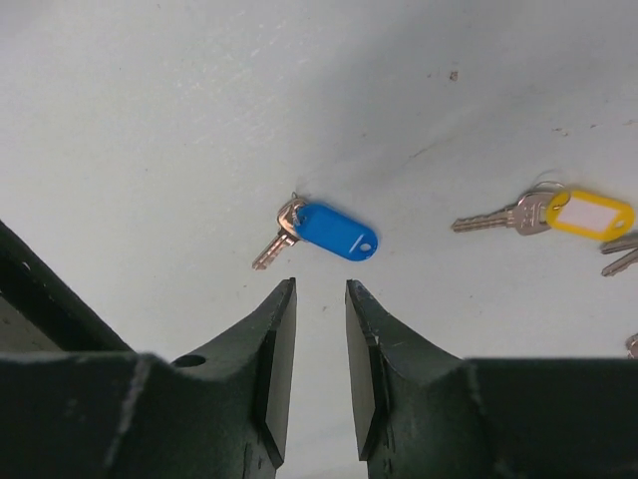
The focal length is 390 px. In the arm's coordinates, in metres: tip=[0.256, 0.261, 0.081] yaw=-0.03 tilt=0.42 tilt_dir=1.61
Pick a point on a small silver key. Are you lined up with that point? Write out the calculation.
Small silver key: pixel (286, 217)
Going straight down, the gripper lands at: (325, 221)
Gap right in the picture ≈ -0.021 m
Gap up in the picture ≈ 0.000 m
Picture right, in the arm's axes = (cos(yaw), sin(yaw)) = (cos(-0.03), sin(-0.03)) = (1.000, -0.030)
Picture up, in the arm's axes = (-sin(yaw), cos(yaw)) = (0.030, 1.000)
Move = gap right * picture right + gap up * picture up = -0.021 * (1.000, -0.030) + 0.000 * (0.030, 1.000) = (-0.021, 0.001) m
New position = tip + move = (0.256, 0.261) + (-0.021, 0.001) = (0.235, 0.262) m
Distance to move = sqrt((-0.021)^2 + 0.001^2) = 0.021 m
Lined up (within 0.02 m)? 0.021 >= 0.02, so no
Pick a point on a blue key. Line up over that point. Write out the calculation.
Blue key: pixel (322, 227)
Going straight down, the gripper lands at: (325, 221)
Gap right in the picture ≈ -0.002 m
Gap up in the picture ≈ -0.003 m
Picture right, in the arm's axes = (cos(yaw), sin(yaw)) = (cos(-0.03), sin(-0.03)) = (1.000, -0.030)
Picture up, in the arm's axes = (-sin(yaw), cos(yaw)) = (0.030, 1.000)
Move = gap right * picture right + gap up * picture up = -0.002 * (1.000, -0.030) + (-0.003) * (0.030, 1.000) = (-0.002, -0.003) m
New position = tip + move = (0.256, 0.261) + (-0.002, -0.003) = (0.254, 0.258) m
Distance to move = sqrt((-0.002)^2 + (-0.003)^2) = 0.004 m
Lined up to begin with (within 0.02 m)? 0.004 < 0.02, so yes
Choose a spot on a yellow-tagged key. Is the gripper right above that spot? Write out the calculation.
Yellow-tagged key: pixel (576, 212)
Going straight down, the gripper lands at: (325, 221)
Gap right in the picture ≈ 0.128 m
Gap up in the picture ≈ 0.007 m
Picture right, in the arm's axes = (cos(yaw), sin(yaw)) = (cos(-0.03), sin(-0.03)) = (1.000, -0.030)
Picture up, in the arm's axes = (-sin(yaw), cos(yaw)) = (0.030, 1.000)
Move = gap right * picture right + gap up * picture up = 0.128 * (1.000, -0.030) + 0.007 * (0.030, 1.000) = (0.128, 0.003) m
New position = tip + move = (0.256, 0.261) + (0.128, 0.003) = (0.384, 0.264) m
Distance to move = sqrt(0.128^2 + 0.003^2) = 0.128 m
Lined up (within 0.02 m)? 0.128 >= 0.02, so no
